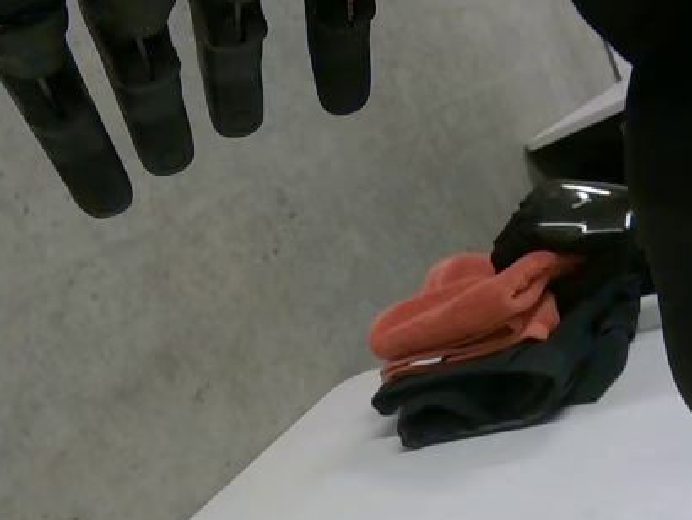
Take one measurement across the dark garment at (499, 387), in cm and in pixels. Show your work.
True size ≈ 23.8 cm
Opposite edges: (399, 433), (636, 326)
Apparent size = sqrt((636 - 399)^2 + (433 - 326)^2) = 260 px
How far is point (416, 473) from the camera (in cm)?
57.0
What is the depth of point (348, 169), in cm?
109.6
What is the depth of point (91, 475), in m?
0.67
